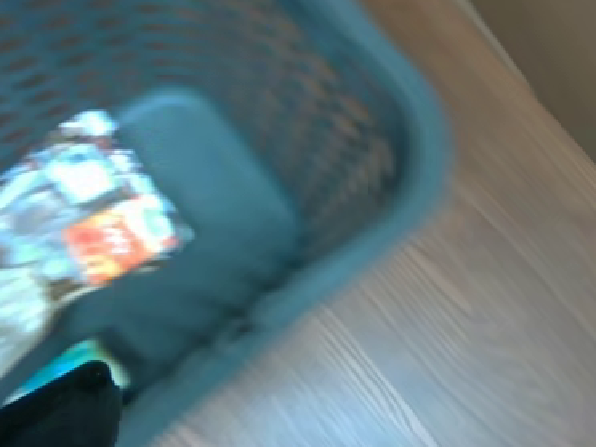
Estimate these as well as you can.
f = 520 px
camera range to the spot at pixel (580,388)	53.6 centimeters
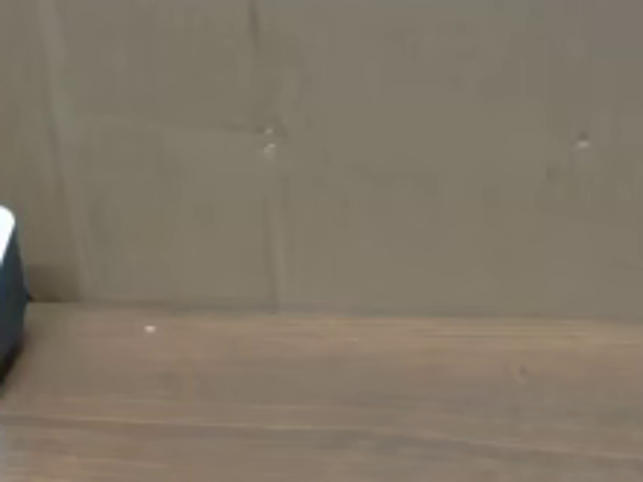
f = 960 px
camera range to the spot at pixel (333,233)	63.6 centimeters
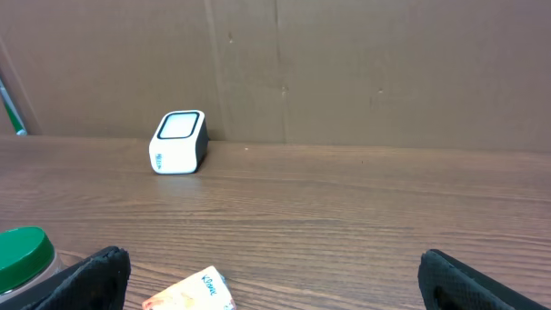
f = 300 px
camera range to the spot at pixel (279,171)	54.1 centimeters
